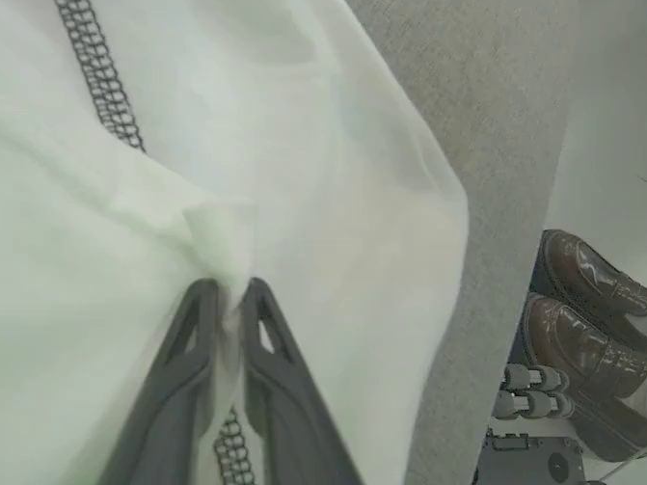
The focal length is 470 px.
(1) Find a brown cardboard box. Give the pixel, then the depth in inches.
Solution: I'd need a view that shows the brown cardboard box, and this one doesn't.
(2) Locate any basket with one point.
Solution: No basket in view, so I can't say.
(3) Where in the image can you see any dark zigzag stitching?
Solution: (88,45)
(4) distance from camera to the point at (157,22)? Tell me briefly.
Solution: Its depth is about 5.1 inches.
